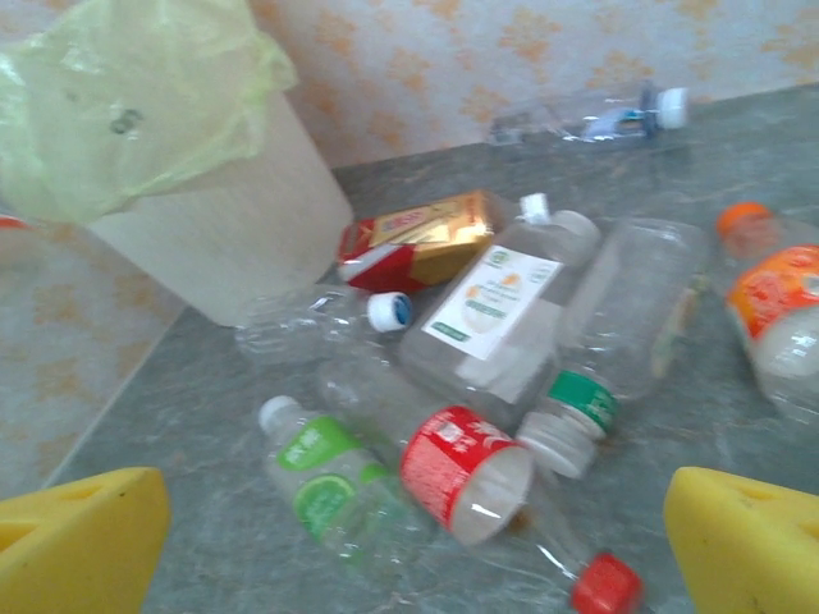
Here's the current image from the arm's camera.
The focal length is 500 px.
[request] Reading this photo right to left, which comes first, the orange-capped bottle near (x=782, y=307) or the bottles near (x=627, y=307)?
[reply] The orange-capped bottle
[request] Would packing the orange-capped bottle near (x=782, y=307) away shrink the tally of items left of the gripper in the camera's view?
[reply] No
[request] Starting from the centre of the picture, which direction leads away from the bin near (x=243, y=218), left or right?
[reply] Right
